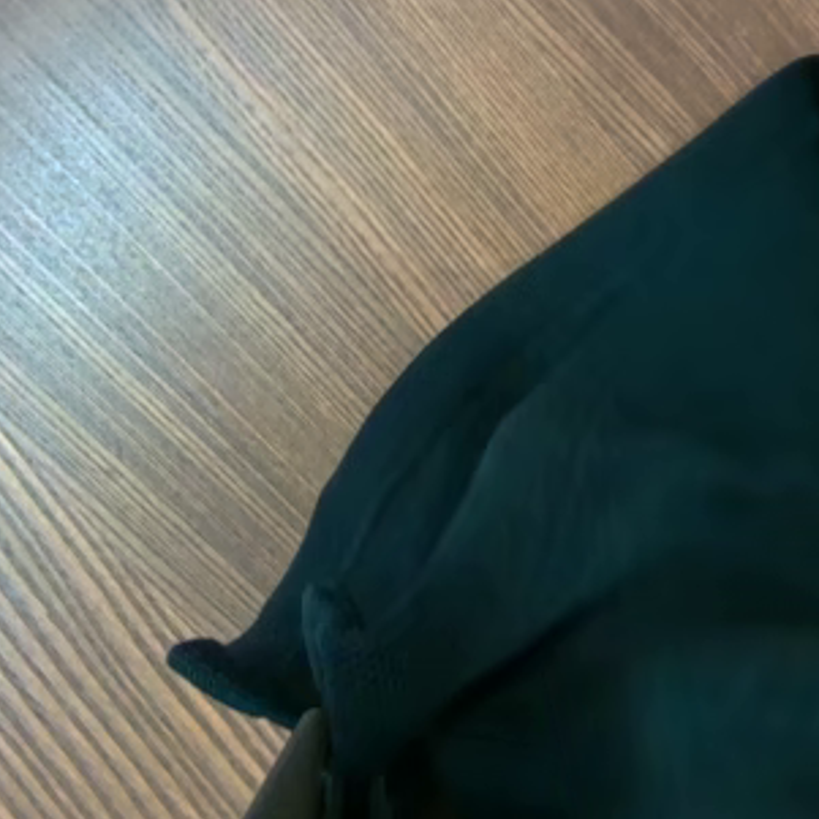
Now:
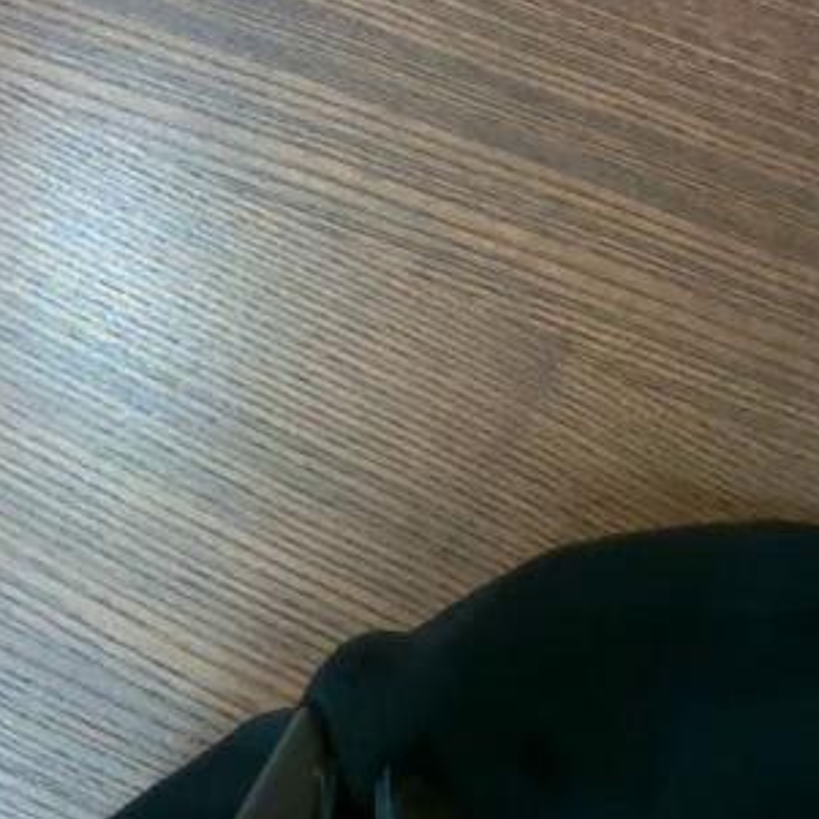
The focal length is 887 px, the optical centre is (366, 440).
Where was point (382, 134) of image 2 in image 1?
[685, 133]
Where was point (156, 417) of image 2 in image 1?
[511, 228]
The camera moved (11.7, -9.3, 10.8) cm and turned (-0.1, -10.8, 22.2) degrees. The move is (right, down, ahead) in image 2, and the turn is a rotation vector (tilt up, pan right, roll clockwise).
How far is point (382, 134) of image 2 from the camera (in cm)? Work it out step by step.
Same point in image 1: (685, 133)
Lens distortion: small
Without the rotation = (685, 133) rotated by (0.1, 10.8, -22.2) degrees = (728, -31)
Shift in x = 728 − 382 = 346 px
Pixels from centre = 728 − 366 = 362 px
Depth = (focal length × move right − pixels from centre × move ahead) ÷ shift = (887 × 11.7 − 362 × 10.8) ÷ 346 = (10377.9 − 3909.6) ÷ 346 = 6468.3 ÷ 346 = 18.7 cm
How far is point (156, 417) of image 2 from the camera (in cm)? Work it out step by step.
Same point in image 1: (511, 228)
Lens distortion: small
Without the rotation = (511, 228) rotated by (0.1, 10.8, -22.2) degrees = (589, 144)
Shift in x = 589 − 156 = 433 px
Pixels from centre = 589 − 366 = 223 px
Depth = (focal length × move right − pixels from centre × move ahead) ÷ shift = (887 × 11.7 − 223 × 10.8) ÷ 433 = (10377.9 − 2408.4) ÷ 433 = 7969.5 ÷ 433 = 18.4 cm
